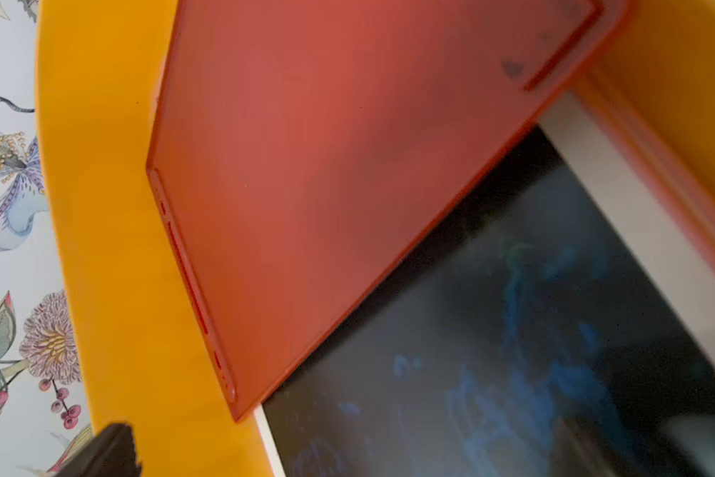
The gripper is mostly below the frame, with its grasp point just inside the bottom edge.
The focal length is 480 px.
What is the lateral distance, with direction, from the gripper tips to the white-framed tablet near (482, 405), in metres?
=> right: 0.036 metres
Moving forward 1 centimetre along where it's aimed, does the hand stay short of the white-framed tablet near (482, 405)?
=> yes
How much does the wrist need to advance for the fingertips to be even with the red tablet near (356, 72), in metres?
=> roughly 0.064 metres
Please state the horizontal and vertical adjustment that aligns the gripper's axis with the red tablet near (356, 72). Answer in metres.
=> right: 0.004 metres / up: 0.056 metres
